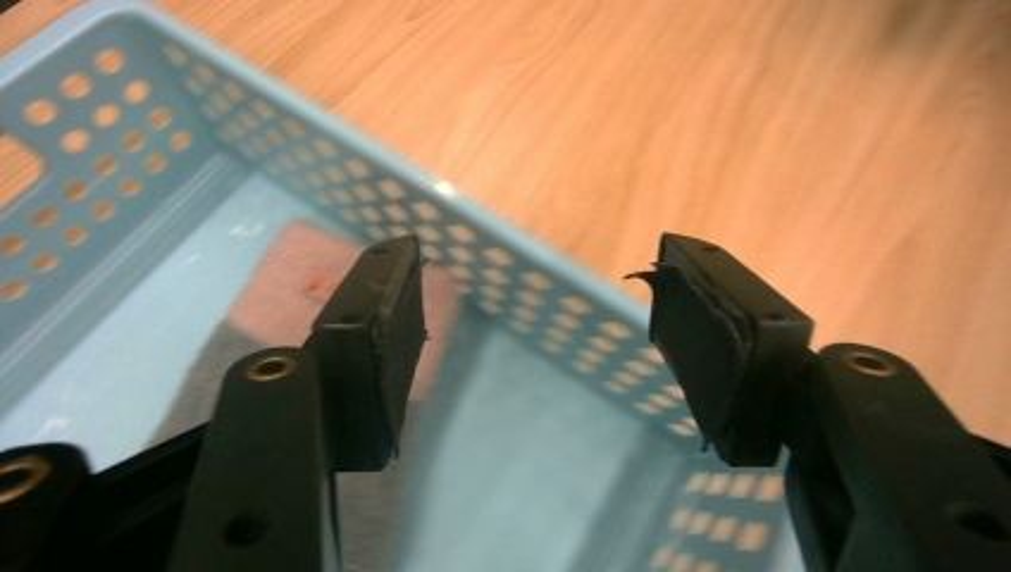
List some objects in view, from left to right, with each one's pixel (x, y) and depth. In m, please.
- pink and gray cloth: [306, 263], 0.242 m
- blue plastic basket: [556, 437], 0.220 m

